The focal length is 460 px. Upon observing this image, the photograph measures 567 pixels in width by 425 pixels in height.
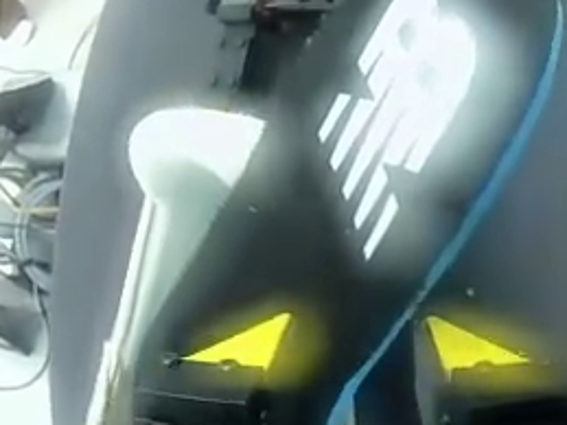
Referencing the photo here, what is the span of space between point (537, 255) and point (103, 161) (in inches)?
10.27

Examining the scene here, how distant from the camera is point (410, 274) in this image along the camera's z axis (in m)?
0.097

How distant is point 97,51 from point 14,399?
3.801 ft

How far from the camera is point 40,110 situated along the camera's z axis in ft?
3.288

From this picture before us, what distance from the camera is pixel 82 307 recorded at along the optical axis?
28.6 centimetres

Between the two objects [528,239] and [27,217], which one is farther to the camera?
[27,217]

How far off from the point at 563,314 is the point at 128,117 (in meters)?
0.272

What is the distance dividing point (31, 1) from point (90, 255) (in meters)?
2.075

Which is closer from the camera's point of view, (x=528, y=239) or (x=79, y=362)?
(x=528, y=239)

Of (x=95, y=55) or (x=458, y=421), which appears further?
(x=95, y=55)

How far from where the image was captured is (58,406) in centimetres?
29.2

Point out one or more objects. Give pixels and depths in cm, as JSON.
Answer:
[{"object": "shoe", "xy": [171, 211], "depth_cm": 16.1}]

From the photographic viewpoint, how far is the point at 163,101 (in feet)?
0.904

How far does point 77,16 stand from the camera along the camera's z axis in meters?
1.553

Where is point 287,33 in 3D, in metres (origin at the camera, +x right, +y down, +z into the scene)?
(0.000, -0.093, 0.231)

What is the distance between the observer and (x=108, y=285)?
276 mm

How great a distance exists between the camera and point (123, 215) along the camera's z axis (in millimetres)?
277

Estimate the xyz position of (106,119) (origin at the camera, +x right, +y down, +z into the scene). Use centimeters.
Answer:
(-12.3, -5.9, 29.7)
